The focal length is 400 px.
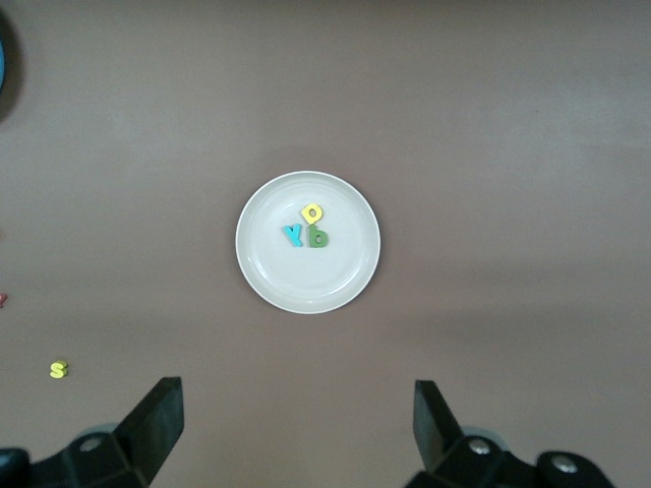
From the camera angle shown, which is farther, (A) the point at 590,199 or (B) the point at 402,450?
(B) the point at 402,450

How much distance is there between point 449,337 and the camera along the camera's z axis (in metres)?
0.581

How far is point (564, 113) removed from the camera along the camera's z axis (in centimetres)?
53.3

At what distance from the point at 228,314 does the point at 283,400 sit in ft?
0.515

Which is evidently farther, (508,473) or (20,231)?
(20,231)

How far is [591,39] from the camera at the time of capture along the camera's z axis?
20.41 inches

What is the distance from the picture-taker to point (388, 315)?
0.578 m

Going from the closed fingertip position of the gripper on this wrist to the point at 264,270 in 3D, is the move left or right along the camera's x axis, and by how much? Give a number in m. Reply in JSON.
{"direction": "left", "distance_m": 0.079}

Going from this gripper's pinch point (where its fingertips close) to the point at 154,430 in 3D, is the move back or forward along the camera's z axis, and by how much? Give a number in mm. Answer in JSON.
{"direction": "back", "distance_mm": 39}

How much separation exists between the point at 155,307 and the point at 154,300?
0.036 feet

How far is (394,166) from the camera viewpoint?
1.793ft

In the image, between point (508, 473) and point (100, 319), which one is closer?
point (508, 473)

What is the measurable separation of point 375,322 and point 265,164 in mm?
278

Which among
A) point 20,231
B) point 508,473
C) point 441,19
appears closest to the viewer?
point 508,473

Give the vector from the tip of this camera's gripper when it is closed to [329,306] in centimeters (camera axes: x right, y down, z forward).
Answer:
(1.2, 2.6, 39.4)

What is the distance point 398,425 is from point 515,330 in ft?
0.747

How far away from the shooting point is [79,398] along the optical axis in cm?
60.6

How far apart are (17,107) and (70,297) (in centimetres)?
27.6

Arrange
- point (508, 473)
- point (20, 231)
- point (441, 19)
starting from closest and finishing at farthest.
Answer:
1. point (508, 473)
2. point (441, 19)
3. point (20, 231)

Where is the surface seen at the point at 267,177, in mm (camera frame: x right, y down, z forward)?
(-85, -95, 551)

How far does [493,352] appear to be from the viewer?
58.3cm

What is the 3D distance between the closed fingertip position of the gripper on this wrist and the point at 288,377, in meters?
0.457

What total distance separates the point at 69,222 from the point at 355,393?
49.1 cm

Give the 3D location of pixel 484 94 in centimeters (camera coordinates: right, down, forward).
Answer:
(21.2, -20.6, 53.0)

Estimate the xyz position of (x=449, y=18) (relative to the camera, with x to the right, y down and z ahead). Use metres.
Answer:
(0.160, -0.301, 0.517)

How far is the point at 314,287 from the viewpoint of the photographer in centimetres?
57.0

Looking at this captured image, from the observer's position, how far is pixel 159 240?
567 mm
